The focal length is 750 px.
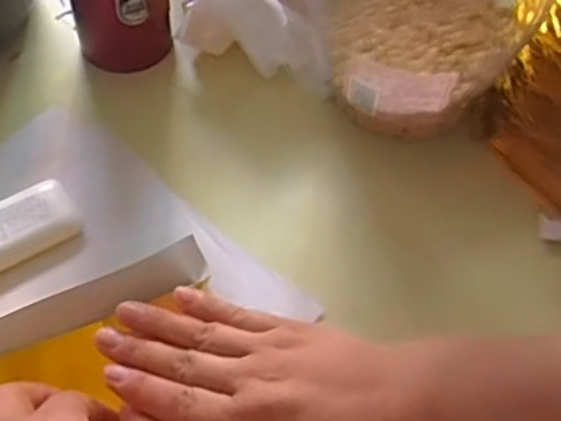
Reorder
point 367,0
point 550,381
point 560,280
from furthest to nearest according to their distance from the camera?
point 367,0, point 560,280, point 550,381

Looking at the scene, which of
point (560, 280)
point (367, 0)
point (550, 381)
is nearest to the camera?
point (550, 381)

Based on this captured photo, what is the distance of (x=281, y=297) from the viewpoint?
0.447 meters

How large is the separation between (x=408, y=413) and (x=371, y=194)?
0.580 feet

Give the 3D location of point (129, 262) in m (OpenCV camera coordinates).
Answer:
(-0.090, 0.031, 0.442)

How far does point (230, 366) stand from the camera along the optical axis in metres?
0.376

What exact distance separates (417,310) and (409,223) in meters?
0.058

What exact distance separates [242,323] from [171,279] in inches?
2.48

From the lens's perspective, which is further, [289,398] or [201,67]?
[201,67]

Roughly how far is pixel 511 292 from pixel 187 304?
20.2cm

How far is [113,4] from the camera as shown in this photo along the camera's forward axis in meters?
0.496

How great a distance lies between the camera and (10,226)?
1.486 feet

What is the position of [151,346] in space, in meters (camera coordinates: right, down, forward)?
(-0.067, 0.070, 0.385)

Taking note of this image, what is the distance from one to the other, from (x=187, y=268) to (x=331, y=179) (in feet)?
0.376

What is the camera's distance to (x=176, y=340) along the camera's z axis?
15.19 inches

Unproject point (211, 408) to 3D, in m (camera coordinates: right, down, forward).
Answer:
(-0.033, 0.095, 0.362)

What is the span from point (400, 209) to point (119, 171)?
186mm

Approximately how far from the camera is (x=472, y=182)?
502mm

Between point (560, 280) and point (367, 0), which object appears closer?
point (560, 280)

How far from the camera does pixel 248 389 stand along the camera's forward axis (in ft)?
1.198

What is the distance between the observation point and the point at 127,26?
508 millimetres

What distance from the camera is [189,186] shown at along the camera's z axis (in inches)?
19.20
